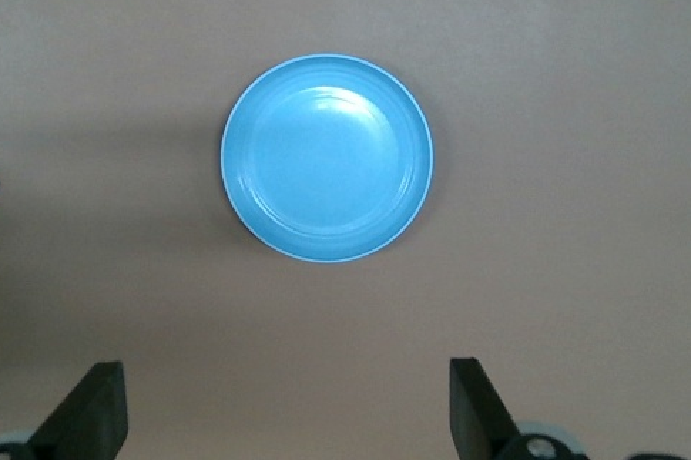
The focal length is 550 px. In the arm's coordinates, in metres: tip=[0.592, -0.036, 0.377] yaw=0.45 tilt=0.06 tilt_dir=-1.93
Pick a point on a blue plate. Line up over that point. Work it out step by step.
Blue plate: at (326, 158)
Spot straight below the gripper: (325, 168)
Error right in the image ≈ 0.001 m
Error up in the image ≈ 0.009 m
Image right, in the arm's axes = (cos(yaw), sin(yaw)) = (cos(0.45), sin(0.45)) = (0.900, 0.435)
Image up, in the arm's axes = (-sin(yaw), cos(yaw)) = (-0.435, 0.900)
Move = error right × image right + error up × image up = 0.001 × (0.900, 0.435) + 0.009 × (-0.435, 0.900) = (-0.003, 0.009) m
Goal = tip + move = (0.592, -0.036) + (-0.003, 0.009) = (0.589, -0.027) m
Distance to move = √((-0.003)² + 0.009²) = 0.009 m
Lined up before the move (within 0.02 m)? 0.009 < 0.02, so yes
